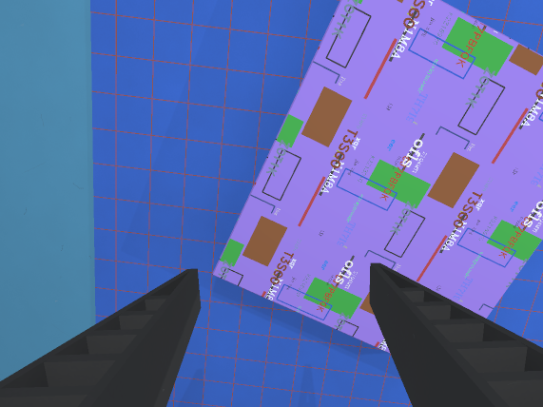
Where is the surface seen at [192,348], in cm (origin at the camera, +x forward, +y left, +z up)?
(28.6, 6.4, -11.8)

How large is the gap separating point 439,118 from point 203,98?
0.150m

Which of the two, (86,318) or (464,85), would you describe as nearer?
(464,85)

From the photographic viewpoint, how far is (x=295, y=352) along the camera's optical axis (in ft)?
0.924

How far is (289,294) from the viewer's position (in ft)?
0.773

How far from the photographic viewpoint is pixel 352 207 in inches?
8.57

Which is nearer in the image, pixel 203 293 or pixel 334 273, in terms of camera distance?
pixel 334 273

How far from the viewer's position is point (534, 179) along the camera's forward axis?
0.675ft

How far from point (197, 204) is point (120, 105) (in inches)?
3.36

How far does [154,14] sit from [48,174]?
0.136 metres

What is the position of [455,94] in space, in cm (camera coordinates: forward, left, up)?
(19.6, -10.7, 6.3)

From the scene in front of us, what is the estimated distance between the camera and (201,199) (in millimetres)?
253

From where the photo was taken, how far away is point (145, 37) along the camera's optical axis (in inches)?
8.95

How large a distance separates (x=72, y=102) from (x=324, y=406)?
0.306 metres

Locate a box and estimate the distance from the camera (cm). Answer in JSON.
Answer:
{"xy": [409, 162], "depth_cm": 20.8}

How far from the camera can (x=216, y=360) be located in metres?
0.288

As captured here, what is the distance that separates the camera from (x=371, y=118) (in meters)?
0.203

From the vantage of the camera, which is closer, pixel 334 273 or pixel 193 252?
pixel 334 273
